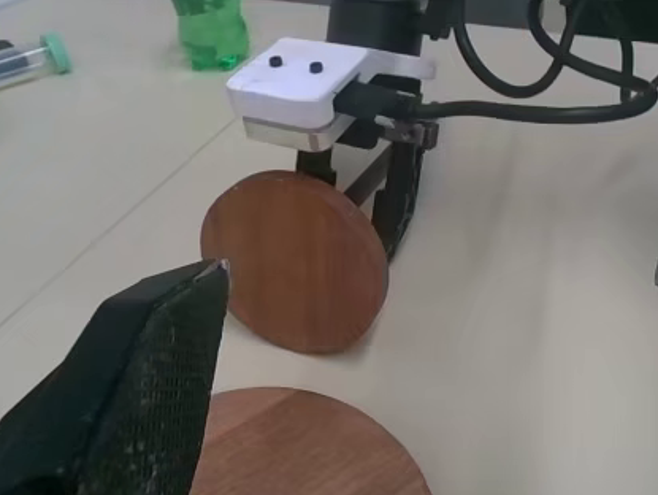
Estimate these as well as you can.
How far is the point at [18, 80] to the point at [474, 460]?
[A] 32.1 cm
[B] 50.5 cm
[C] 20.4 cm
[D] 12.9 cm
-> [B]
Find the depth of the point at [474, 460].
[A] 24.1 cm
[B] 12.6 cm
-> [A]
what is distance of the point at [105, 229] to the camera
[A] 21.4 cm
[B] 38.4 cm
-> [B]
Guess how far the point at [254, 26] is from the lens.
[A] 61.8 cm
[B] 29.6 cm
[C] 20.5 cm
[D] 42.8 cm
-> [A]
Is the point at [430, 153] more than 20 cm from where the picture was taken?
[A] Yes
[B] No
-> [A]
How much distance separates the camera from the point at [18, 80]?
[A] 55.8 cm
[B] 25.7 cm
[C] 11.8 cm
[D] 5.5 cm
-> [A]
